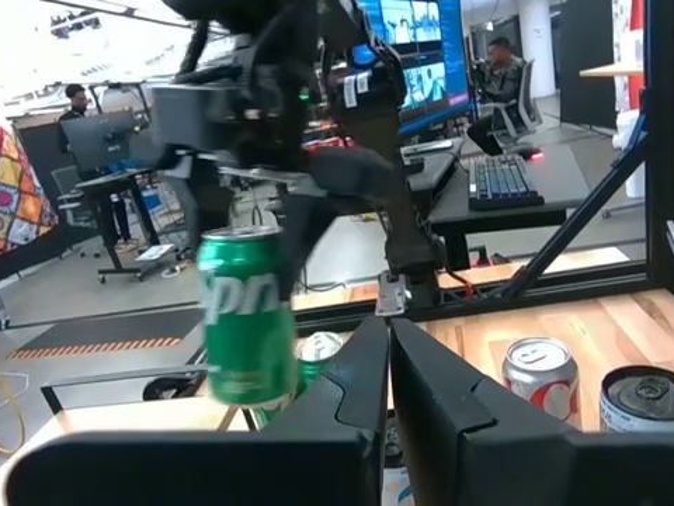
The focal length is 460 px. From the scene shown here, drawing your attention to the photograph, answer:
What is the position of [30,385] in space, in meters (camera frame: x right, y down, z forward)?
(-1.797, 0.778, 2.669)

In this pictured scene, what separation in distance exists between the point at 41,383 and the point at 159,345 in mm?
690

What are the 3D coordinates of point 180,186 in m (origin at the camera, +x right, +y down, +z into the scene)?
(-0.109, -0.047, 0.321)

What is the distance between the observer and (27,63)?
4.701m

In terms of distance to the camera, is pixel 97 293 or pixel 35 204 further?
pixel 35 204

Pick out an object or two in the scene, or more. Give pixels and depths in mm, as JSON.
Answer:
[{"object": "green can", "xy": [246, 326], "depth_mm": 306}]

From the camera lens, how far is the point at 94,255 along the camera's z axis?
5169mm

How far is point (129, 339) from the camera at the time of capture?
2.975 meters

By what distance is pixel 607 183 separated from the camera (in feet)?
2.086

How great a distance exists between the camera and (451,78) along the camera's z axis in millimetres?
1380

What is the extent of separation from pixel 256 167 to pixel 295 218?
0.045 meters

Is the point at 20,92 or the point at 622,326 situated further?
the point at 20,92

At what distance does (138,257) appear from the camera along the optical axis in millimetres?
4383

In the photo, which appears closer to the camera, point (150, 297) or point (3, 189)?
point (150, 297)

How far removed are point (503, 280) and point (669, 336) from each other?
251mm

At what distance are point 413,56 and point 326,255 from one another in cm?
256.8

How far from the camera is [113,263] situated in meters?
4.362

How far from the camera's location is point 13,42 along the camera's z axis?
15.141ft
